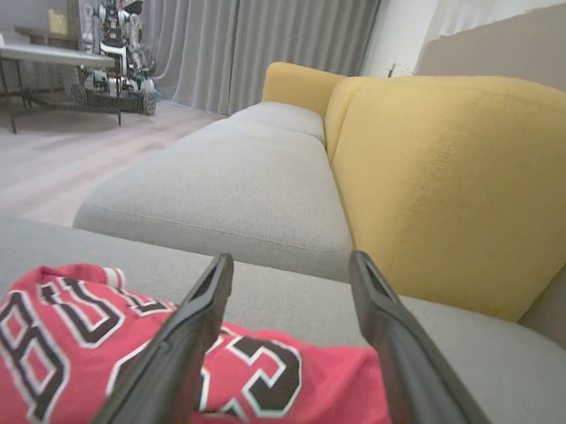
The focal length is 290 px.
### how far away is the spot at pixel <432, 390> from the camera in this shot
In cm, please.
6 cm

### Which lies at a shorter distance from the camera: the jersey at <56, 341> or the spot at pixel <554, 351>?
The jersey at <56, 341>

### Quick one: depth of the spot at pixel <127, 80> (cm)?
270 cm

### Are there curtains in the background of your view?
Yes, there are

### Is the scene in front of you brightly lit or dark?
Brightly lit

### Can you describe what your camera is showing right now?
My gripper is over a red piece of clothing with black and white lettering on a grey couch with yellow back cushions, with curtains, a table and some robotic equipment in the background.

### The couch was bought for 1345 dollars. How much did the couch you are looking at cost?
The couch cost 1345 dollars.

